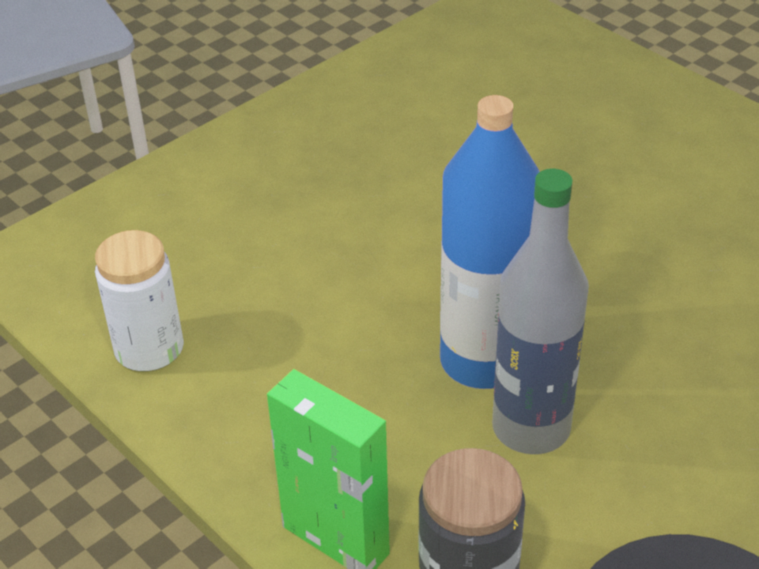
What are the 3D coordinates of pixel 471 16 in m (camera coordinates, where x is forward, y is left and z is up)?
(1.777, -0.128, 0.371)

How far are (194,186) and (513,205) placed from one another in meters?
0.526

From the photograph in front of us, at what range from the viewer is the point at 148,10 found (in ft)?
11.603

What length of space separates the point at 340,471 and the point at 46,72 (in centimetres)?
170.6

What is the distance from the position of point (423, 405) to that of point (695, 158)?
1.676 feet

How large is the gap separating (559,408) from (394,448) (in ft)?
0.533

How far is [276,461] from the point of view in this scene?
1.090m

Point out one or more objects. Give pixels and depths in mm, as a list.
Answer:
- bottle (540, 327): 1096 mm

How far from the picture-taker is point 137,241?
1240 millimetres

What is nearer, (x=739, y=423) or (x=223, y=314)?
(x=739, y=423)

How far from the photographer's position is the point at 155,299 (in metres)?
1.237

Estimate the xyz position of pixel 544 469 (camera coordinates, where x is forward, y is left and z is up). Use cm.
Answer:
(119.9, -15.4, -17.3)

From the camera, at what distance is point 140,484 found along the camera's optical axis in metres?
2.339

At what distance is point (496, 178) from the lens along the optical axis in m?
1.107

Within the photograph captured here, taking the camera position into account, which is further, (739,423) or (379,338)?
(379,338)

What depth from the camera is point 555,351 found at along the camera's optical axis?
1.117 meters

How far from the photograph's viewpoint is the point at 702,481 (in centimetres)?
118.4

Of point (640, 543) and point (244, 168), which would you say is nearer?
point (640, 543)
